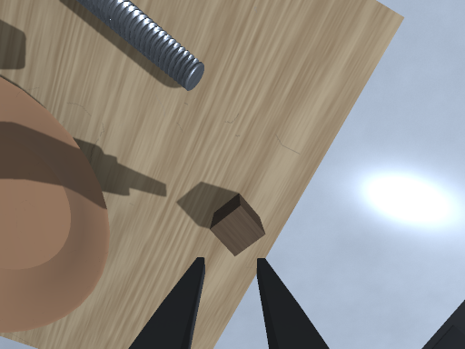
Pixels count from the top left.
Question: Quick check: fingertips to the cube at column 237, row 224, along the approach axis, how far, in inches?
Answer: Around 1.3 in forward.

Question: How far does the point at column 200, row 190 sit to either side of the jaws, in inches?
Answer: About 1.0 in left.

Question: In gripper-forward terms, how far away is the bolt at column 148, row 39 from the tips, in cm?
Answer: Looks like 3.5 cm.

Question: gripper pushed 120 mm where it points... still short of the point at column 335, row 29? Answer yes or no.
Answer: No.

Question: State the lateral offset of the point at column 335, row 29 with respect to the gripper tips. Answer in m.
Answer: Estimate: 0.072 m right.

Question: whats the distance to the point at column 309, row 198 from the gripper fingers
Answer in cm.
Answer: My estimate: 9.1 cm.

